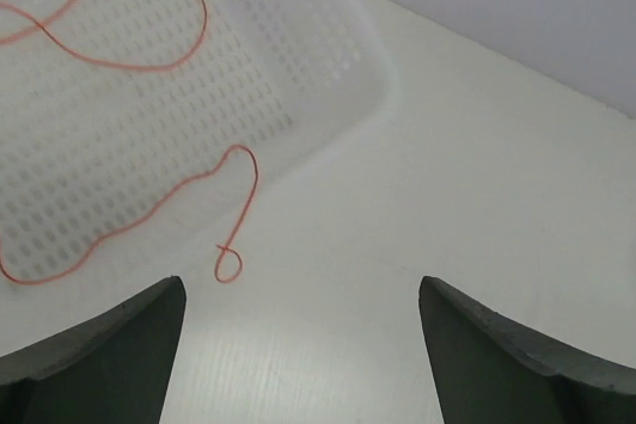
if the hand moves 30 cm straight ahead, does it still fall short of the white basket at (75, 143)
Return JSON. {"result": false}
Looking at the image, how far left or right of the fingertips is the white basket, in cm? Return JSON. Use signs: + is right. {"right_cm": -17.3}
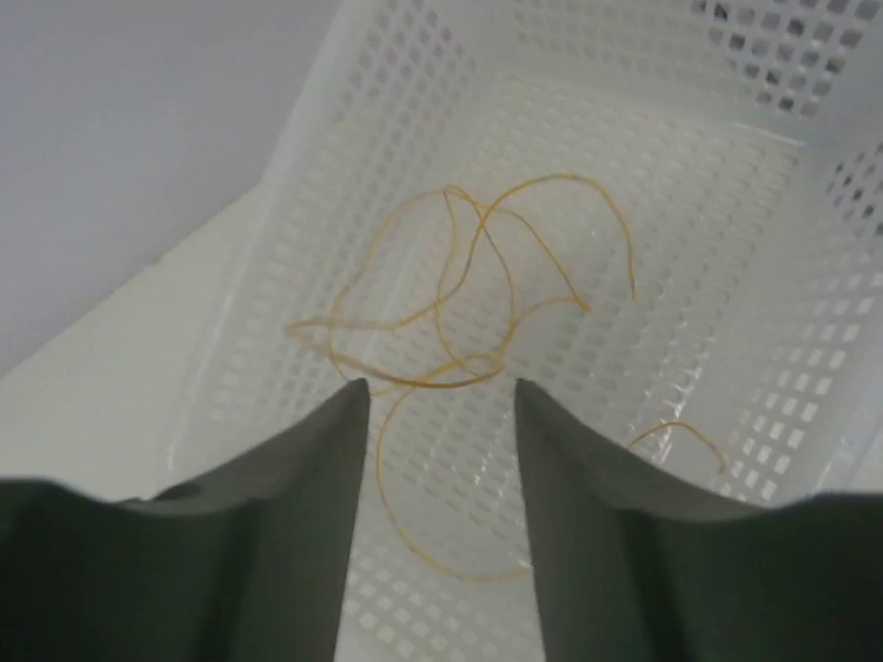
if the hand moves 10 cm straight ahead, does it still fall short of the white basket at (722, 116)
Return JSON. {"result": true}
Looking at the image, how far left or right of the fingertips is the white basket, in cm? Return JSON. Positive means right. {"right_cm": 15.5}
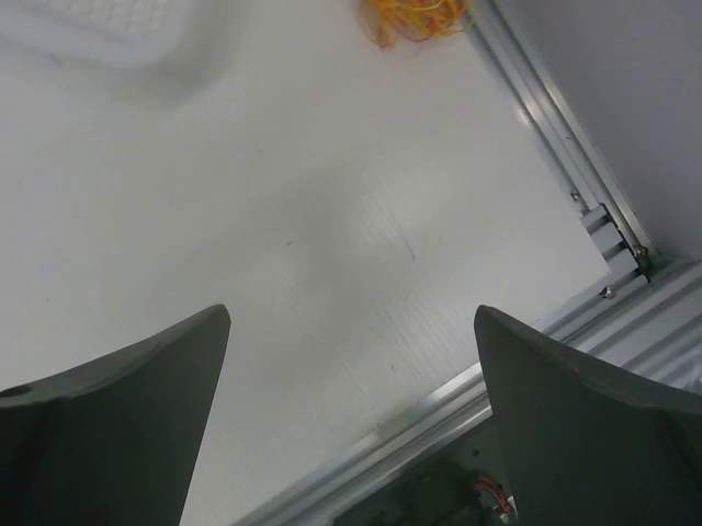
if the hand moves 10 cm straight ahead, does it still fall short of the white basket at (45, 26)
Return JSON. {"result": true}
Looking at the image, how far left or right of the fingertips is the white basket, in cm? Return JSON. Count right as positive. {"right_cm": -18.3}
